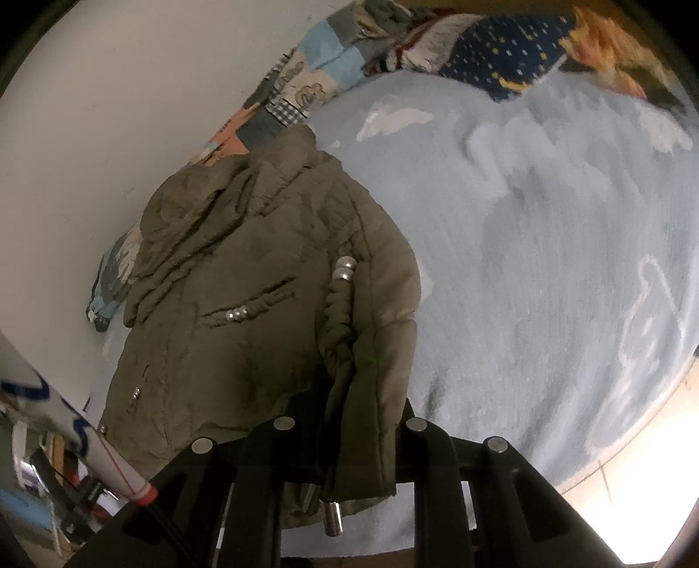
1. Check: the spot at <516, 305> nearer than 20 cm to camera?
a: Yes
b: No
a
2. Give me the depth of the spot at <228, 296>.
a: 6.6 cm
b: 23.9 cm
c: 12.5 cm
b
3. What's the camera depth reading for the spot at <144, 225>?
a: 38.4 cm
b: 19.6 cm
a
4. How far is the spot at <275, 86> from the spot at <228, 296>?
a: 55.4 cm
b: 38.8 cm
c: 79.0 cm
c
